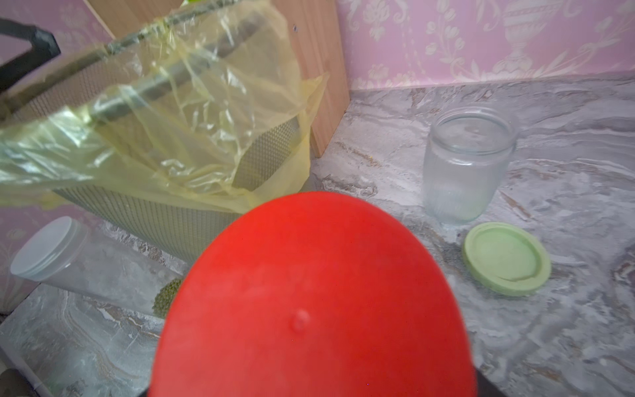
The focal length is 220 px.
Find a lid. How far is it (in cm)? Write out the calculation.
Location: (506, 258)
Edge pixels: (491, 289), (521, 229)
Span in the image = √((521 - 491)² + (289 - 229)²) = 67 px
Physical span ≈ 8.0 cm
Distance = focal length × physical span / span in the image = 220 × 8.0 / 67 = 26.3 cm
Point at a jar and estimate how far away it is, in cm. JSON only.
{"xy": [473, 135], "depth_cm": 22.5}
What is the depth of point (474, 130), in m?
0.229
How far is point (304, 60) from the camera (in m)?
0.357
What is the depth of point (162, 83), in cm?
10.5
